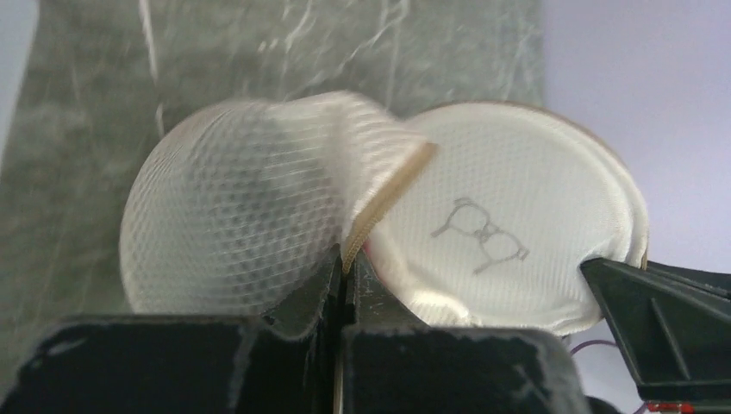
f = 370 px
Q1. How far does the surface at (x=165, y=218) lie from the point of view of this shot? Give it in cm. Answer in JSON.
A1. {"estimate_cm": 14.7}

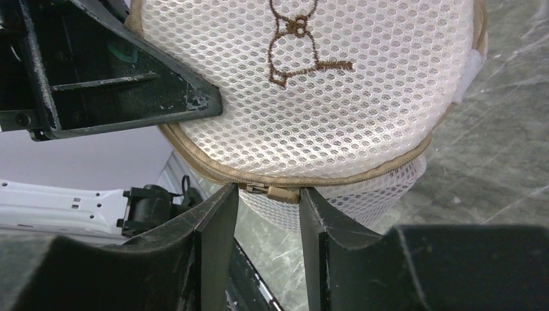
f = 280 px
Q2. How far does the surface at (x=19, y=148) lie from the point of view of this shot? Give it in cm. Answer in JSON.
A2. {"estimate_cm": 57.9}

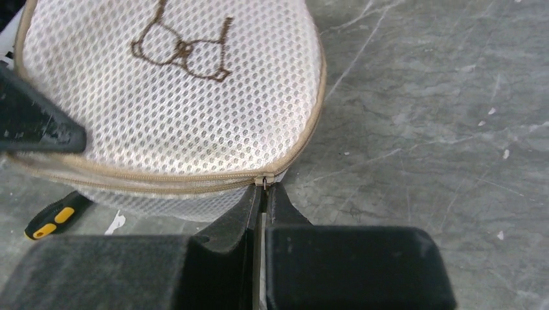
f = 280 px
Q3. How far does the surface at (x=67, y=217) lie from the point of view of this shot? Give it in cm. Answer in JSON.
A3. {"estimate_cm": 28.4}

